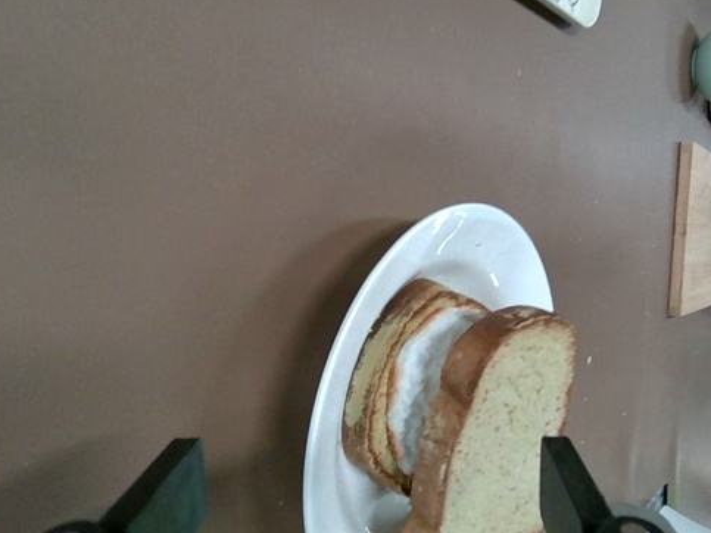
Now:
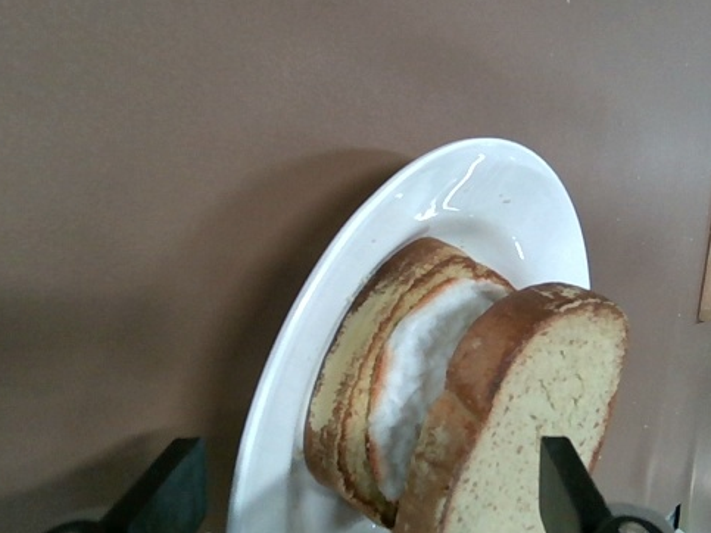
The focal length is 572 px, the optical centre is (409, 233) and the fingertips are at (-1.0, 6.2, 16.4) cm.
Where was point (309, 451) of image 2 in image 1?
[346, 441]
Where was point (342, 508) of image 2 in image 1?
[373, 482]
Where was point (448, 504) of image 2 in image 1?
[448, 468]
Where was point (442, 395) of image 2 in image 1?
[438, 393]
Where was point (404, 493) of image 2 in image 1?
[416, 466]
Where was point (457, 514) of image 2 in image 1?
[454, 476]
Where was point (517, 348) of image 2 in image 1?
[488, 356]
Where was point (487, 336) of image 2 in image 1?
[467, 349]
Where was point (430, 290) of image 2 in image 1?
[425, 319]
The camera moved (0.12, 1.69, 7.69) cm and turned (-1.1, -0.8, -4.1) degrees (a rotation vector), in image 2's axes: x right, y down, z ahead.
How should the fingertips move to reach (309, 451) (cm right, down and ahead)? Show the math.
Match in image 1: (346, 441)
Lens distortion: small
Corrected for the turn = (346, 441) rotated by (1.1, 0.8, 4.1) degrees = (340, 424)
Parallax in x = 340 - 309 = 31 px
Pixels from centre = 340 - 409 = -69 px
Depth = (focal length * move right - pixels from centre * move ahead) / parallax = (572 * 0.12 - (-69) * 7.69) / 31 = (68.64 - (-530.61)) / 31 = 599.25 / 31 = 19.3 cm
Right of the camera = (x - centre x) * depth / focal length = (309 - 409) * 19.3 / 572 = -3.4 cm
Down from the camera = (y - centre y) * depth / focal length = (451 - 233) * 19.3 / 572 = 7.4 cm
Offset = (right, down, depth) - fingertips = (-3.4, 7.4, 19.3) - (-1.0, 6.2, 16.4) = (-2.4, 1.2, 2.9) cm
Would closing now pinch that exact spot? no
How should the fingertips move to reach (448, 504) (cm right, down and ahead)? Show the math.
Match in image 1: (448, 468)
Lens distortion: small
Corrected for the turn = (448, 468) rotated by (1.1, 0.8, 4.1) degrees = (439, 458)
Parallax in y = 458 - 504 = -46 px
Pixels from centre = 458 - 233 = 225 px
Depth = (focal length * move down - pixels from centre * move ahead) / parallax = (572 * 1.69 - 225 * 7.69) / (-46) = (966.68 - 1730.25) / (-46) = -763.57 / (-46) = 16.6 cm
Right of the camera = (x - centre x) * depth / focal length = (448 - 409) * 16.6 / 572 = 1.1 cm
Down from the camera = (y - centre y) * depth / focal length = (504 - 233) * 16.6 / 572 = 7.9 cm
Offset = (right, down, depth) - fingertips = (1.1, 7.9, 16.6) - (-1.0, 6.2, 16.4) = (2.1, 1.7, 0.2) cm
Would closing now pinch that exact spot? maybe
